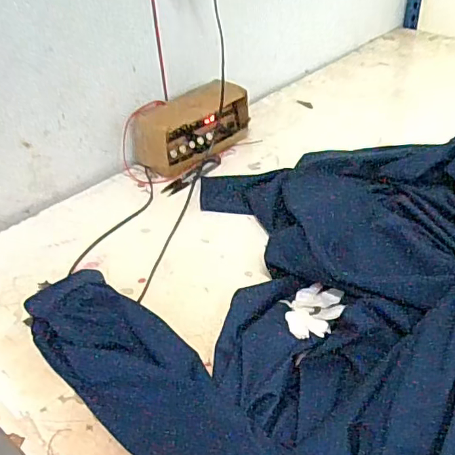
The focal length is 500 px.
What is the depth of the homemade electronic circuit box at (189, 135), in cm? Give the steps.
Edge pixels: (131, 154), (248, 105)
Real size: about 19.7 cm
Size in the image = sqrt((248 - 131)^2 + (154 - 105)^2) = 127 px
Distance from the camera = focal length * real size / size in the image = 500 * 19.7 / 127 = 77.6 cm
